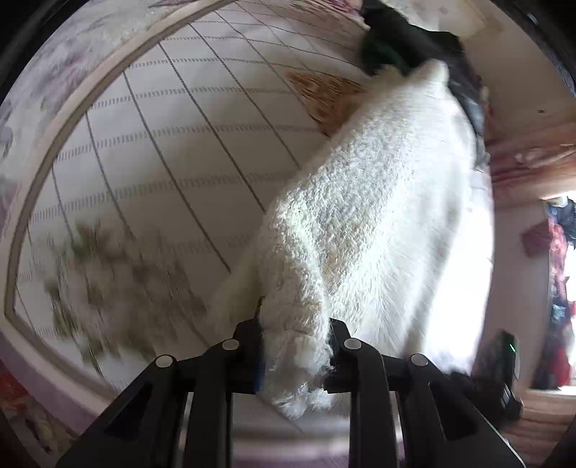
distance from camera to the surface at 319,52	32 centimetres.
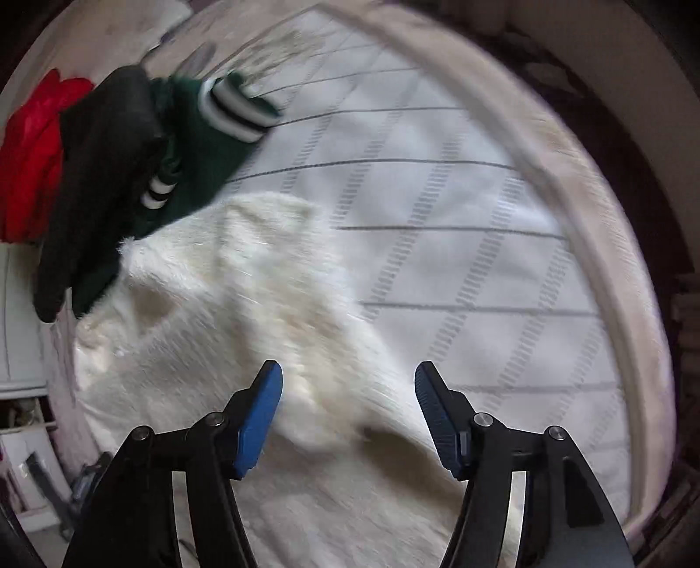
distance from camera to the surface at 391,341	18 centimetres.
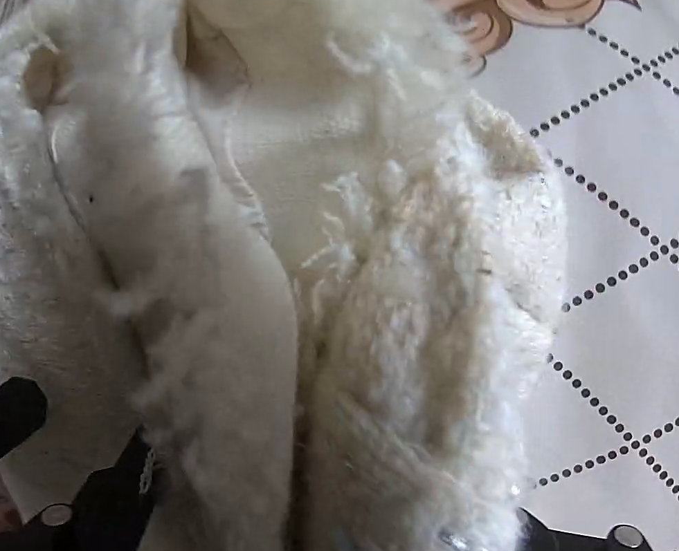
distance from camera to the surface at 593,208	12 centimetres.
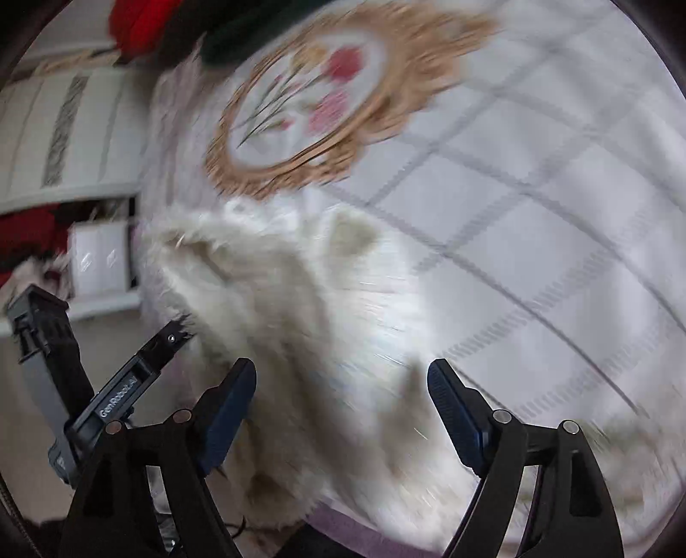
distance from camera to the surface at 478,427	6 centimetres.
